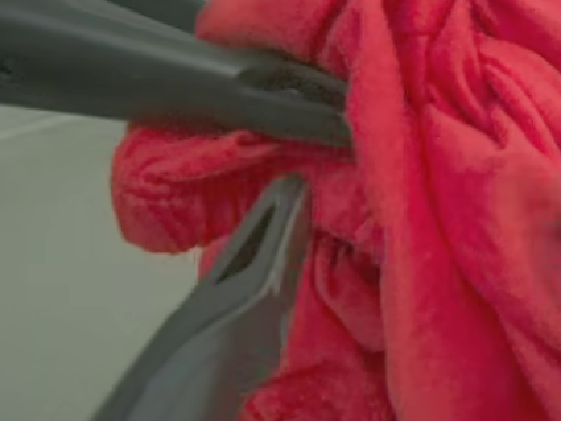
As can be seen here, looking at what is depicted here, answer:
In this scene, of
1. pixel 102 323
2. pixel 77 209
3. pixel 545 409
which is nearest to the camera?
pixel 545 409

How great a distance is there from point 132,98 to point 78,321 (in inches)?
26.82

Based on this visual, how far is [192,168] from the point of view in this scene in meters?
0.11

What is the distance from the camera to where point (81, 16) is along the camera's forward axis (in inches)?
4.39

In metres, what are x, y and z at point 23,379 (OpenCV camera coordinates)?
(-0.241, 0.161, 0.707)

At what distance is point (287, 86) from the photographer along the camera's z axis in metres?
0.10

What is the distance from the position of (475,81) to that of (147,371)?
2.35 inches

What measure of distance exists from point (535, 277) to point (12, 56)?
0.09 metres

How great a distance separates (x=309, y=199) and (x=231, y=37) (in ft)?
0.10

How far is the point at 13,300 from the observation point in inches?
30.77

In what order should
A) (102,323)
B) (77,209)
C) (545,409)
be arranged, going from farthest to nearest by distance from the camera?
(77,209) → (102,323) → (545,409)

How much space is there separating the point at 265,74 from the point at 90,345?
671mm

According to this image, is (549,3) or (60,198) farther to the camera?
(60,198)

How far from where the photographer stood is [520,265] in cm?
9.0

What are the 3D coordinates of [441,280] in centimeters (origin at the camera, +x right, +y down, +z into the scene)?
(2.4, 1.1, 9.5)

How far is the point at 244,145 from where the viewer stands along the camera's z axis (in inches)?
4.37

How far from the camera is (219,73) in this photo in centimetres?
10.5

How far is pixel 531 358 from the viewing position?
0.09 m

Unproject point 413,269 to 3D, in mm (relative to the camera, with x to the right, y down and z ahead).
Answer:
(19, 9, 93)

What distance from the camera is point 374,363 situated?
0.11 meters

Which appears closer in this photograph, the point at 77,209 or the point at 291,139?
the point at 291,139
